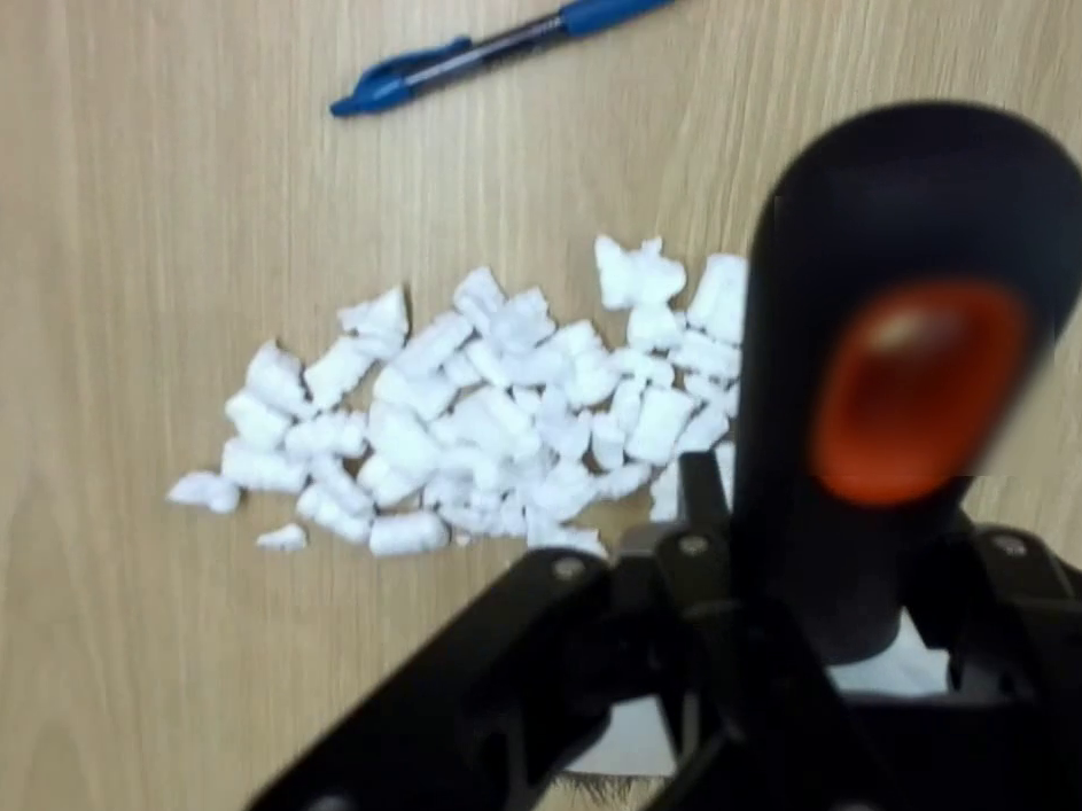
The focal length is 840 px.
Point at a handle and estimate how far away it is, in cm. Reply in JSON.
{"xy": [920, 254], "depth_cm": 8.0}
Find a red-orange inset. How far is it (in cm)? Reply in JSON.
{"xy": [931, 351], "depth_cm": 8.6}
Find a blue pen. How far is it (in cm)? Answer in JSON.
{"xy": [411, 72], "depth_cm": 29.0}
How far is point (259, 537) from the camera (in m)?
0.34
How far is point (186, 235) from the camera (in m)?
0.30
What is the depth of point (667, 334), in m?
0.32
